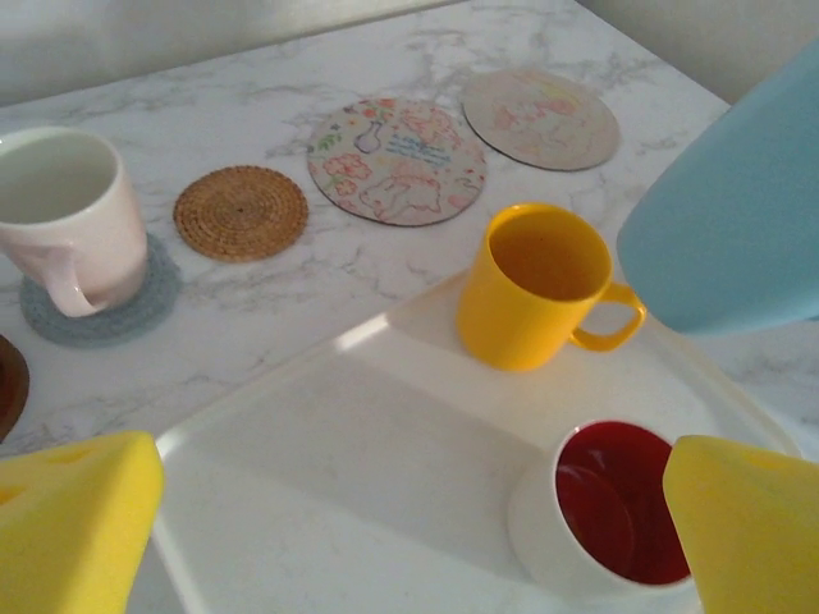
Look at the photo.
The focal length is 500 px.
The jaws are nearer to one of the tray at (360, 448) and the blue cup at (730, 218), namely the blue cup.
